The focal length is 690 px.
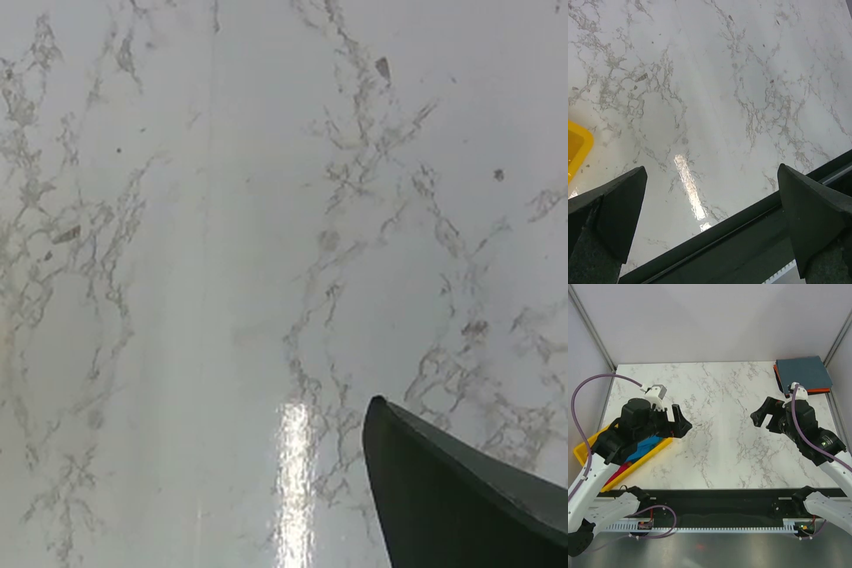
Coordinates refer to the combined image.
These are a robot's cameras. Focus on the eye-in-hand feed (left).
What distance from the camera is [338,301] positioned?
0.406 meters

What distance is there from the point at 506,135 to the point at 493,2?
78 mm

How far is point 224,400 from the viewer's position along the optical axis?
0.418 m

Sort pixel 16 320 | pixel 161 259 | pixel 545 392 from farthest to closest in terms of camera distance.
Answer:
pixel 16 320
pixel 161 259
pixel 545 392

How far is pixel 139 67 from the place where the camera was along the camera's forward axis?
485mm

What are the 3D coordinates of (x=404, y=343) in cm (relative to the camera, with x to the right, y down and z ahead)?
(6.5, 3.3, 38.9)

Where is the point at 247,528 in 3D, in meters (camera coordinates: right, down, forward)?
(-0.022, 0.145, 0.399)

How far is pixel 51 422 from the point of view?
1.506ft

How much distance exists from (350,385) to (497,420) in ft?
0.255

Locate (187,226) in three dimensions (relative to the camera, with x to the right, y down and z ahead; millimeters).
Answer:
(-64, -38, 449)

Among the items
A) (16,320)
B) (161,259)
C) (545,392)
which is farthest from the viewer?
(16,320)

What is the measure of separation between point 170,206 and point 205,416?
0.464ft

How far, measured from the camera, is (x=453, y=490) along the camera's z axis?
10.6 centimetres

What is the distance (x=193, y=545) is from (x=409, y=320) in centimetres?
18.8

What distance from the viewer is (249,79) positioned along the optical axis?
1.485ft

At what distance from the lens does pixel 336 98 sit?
0.429m

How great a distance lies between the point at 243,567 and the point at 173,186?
246 millimetres

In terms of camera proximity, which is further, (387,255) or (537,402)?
(387,255)

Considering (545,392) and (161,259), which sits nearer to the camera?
(545,392)

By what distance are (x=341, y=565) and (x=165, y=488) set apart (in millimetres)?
118

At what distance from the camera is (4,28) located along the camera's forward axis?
1.776 feet

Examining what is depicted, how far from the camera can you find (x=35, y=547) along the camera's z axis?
17.55 inches

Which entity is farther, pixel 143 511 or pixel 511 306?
pixel 143 511
